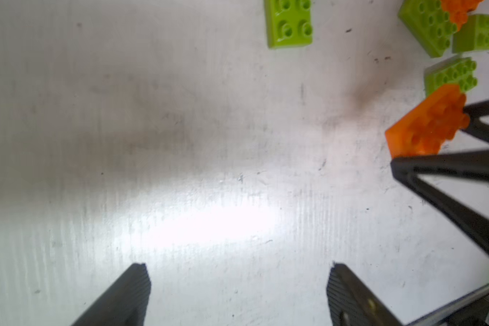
| which farther the small green square brick at pixel (424, 17) or the lime brick at pixel (287, 3) | The small green square brick. |
| measured depth of the orange brick at pixel (429, 125) | 17.7 cm. |
| the orange brick at pixel (429, 125) span across | 3.1 cm. |
